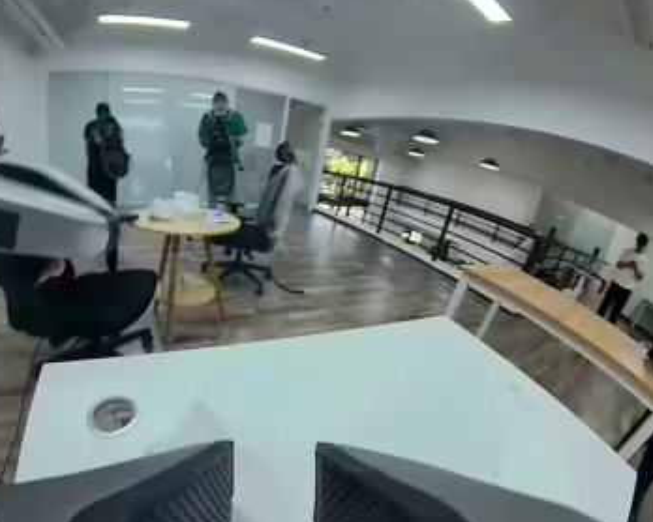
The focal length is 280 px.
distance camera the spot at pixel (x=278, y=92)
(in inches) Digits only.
180.7
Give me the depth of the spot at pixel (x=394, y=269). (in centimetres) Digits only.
342.1
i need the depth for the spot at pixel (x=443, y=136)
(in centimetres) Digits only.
534.3
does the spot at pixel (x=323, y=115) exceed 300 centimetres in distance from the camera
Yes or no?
Yes
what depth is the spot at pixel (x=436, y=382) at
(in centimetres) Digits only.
46.4
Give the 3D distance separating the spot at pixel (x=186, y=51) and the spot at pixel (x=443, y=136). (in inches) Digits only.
184.3
